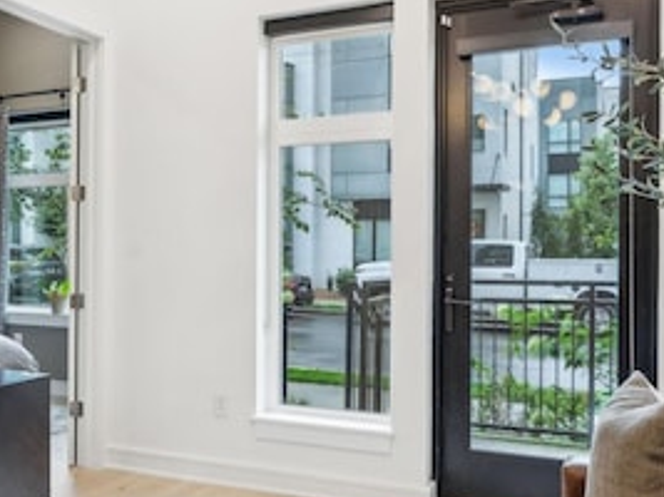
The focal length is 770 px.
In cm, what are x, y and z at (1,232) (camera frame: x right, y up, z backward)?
(-264, 13, -598)

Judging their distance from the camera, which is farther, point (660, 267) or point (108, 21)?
point (108, 21)

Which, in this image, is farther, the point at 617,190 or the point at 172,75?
the point at 172,75

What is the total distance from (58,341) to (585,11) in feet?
15.0

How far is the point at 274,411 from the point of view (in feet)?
13.1

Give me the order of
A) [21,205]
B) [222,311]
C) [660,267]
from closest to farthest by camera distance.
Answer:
[660,267]
[222,311]
[21,205]

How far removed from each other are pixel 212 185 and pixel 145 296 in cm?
73

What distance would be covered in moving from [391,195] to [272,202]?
0.67 metres

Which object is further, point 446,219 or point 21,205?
point 21,205

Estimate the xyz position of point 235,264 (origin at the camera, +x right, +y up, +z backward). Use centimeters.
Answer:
(-51, -8, -396)

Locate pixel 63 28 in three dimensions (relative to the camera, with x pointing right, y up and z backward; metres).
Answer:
(-1.40, 1.14, -3.94)

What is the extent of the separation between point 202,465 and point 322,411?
69cm

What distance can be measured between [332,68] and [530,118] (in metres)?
1.03

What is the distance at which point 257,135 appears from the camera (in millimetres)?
3932

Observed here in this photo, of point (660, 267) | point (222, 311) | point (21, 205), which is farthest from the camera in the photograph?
point (21, 205)

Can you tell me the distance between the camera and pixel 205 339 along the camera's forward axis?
4023 millimetres

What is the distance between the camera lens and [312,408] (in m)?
4.00

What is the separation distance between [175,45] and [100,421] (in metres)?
2.08

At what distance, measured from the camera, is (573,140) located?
11.5ft

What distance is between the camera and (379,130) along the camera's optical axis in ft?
12.4

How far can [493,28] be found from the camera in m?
3.60

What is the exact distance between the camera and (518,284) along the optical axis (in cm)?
359

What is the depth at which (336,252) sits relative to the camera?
3.94 metres
